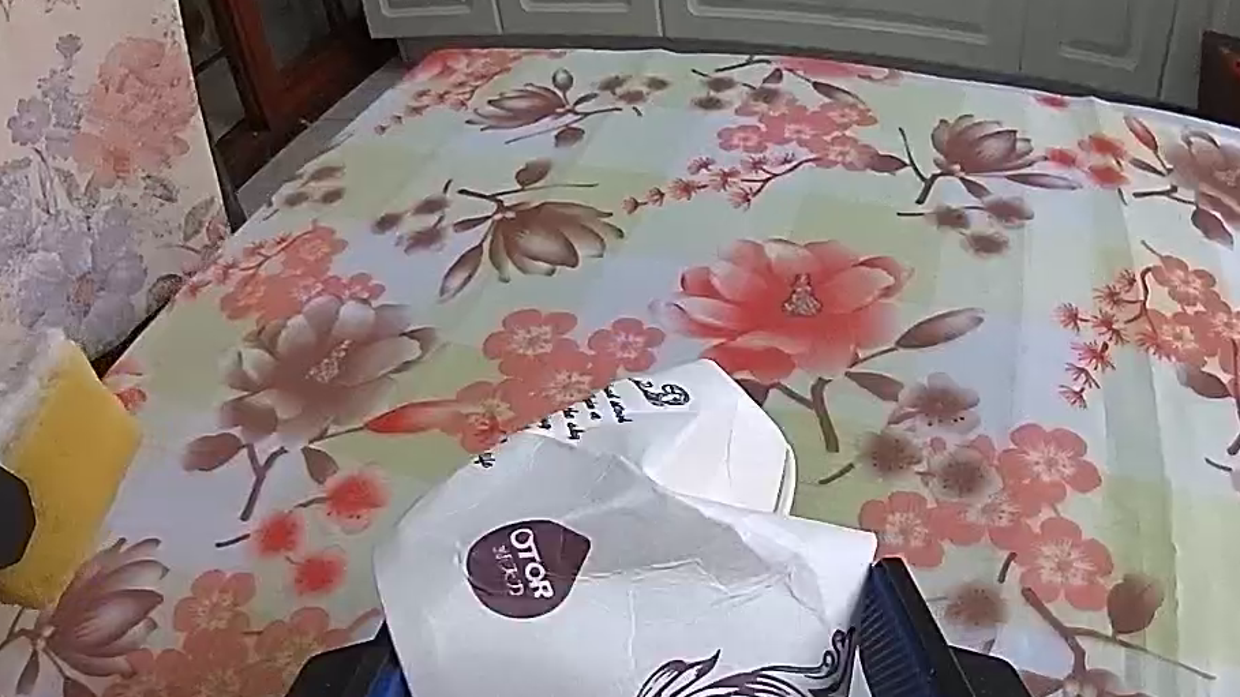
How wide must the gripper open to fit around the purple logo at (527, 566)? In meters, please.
0.013 meters wide.
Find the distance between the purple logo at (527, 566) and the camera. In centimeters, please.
Estimated at 10.0 centimeters.
